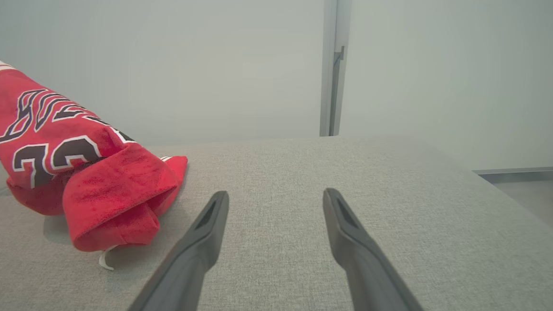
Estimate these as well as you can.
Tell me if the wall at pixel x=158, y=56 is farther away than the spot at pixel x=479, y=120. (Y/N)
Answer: N
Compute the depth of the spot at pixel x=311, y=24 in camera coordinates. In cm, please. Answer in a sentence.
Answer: The scene depth at the spot at pixel x=311, y=24 is 65.9 cm.
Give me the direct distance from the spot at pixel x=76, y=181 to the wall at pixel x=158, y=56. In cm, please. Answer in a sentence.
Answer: In the real scene, the spot at pixel x=76, y=181 and the wall at pixel x=158, y=56 are separated by 62.2 cm, point to point.
